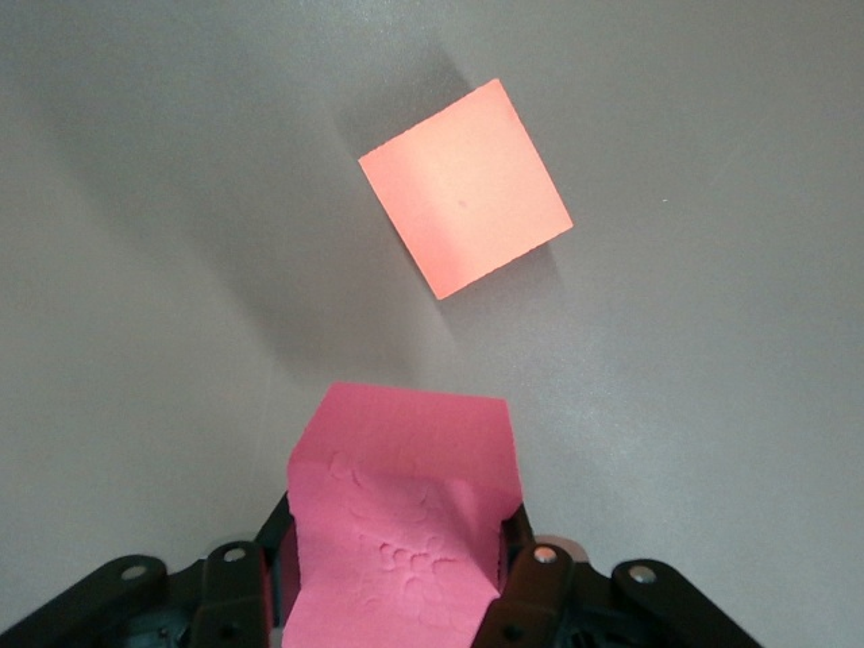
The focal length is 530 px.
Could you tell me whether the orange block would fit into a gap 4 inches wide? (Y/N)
Y
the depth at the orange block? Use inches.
8
